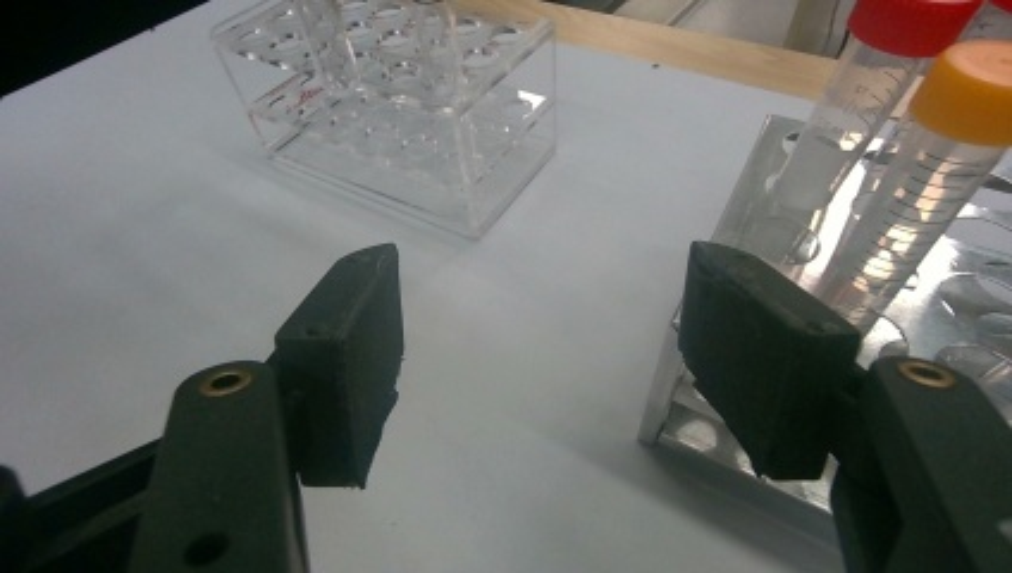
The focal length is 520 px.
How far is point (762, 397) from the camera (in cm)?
7.7
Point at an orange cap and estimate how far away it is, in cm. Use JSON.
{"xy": [960, 103], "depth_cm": 9.4}
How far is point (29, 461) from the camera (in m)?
0.194
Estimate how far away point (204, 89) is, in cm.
37.1
